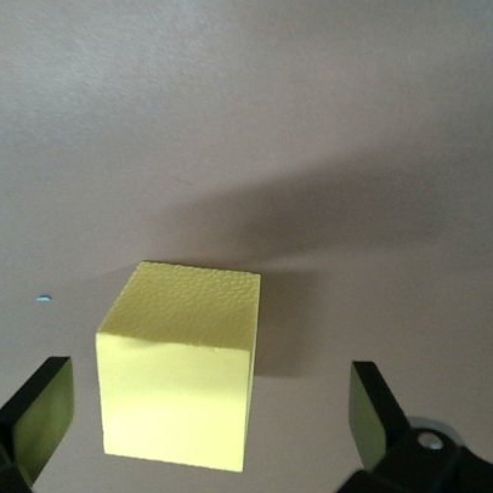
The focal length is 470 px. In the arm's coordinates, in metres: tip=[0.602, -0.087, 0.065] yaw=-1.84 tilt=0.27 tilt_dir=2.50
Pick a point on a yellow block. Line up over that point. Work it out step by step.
Yellow block: at (179, 377)
Spot straight below the gripper: (217, 361)
Offset right in the image ≈ -0.015 m
Offset up in the image ≈ -0.008 m
Image right, in the arm's axes = (cos(yaw), sin(yaw)) = (cos(-1.84), sin(-1.84)) = (-0.266, -0.964)
Image up, in the arm's axes = (-sin(yaw), cos(yaw)) = (0.964, -0.266)
Move = offset right × image right + offset up × image up = -0.015 × (-0.266, -0.964) + (-0.008) × (0.964, -0.266) = (-0.004, 0.017) m
New position = tip + move = (0.602, -0.087) + (-0.004, 0.017) = (0.598, -0.070) m
Distance to move = √((-0.004)² + 0.017²) = 0.017 m
Already lined up (within 0.02 m)? 0.017 < 0.02, so yes
